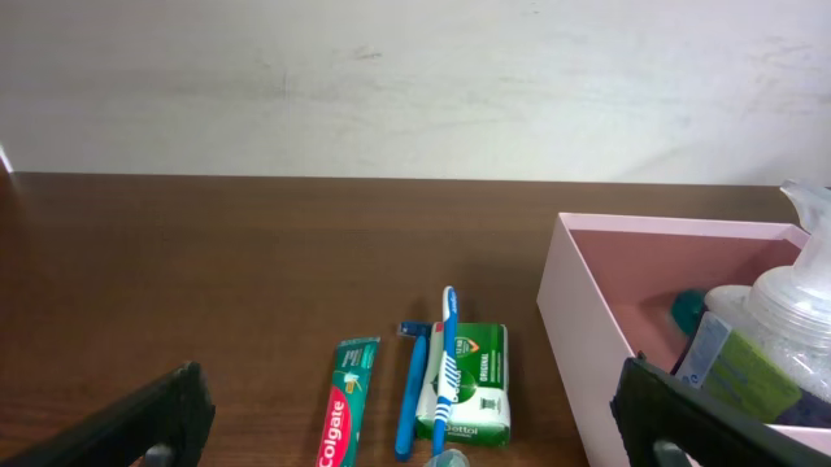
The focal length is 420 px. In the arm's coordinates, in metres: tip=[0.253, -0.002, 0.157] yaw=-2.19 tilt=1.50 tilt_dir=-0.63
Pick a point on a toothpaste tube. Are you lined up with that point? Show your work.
Toothpaste tube: pixel (356, 350)
Going straight down, the gripper lands: below the picture
Error right in the picture: about -0.037 m
Error up in the picture: about 0.161 m
Picture right, in the arm's axes = (cos(yaw), sin(yaw)) = (cos(-2.19), sin(-2.19)) = (-0.580, -0.814)
Picture up, in the arm's axes = (-sin(yaw), cos(yaw)) = (0.814, -0.580)
Move = error right * picture right + error up * picture up = -0.037 * (-0.580, -0.814) + 0.161 * (0.814, -0.580) = (0.153, -0.063) m
Goal = tip + move = (0.253, -0.002) + (0.153, -0.063) = (0.406, -0.065) m
Distance to move = sqrt(0.153^2 + (-0.063)^2) = 0.165 m
Lined up (within 0.02 m)? 0.165 >= 0.02, so no
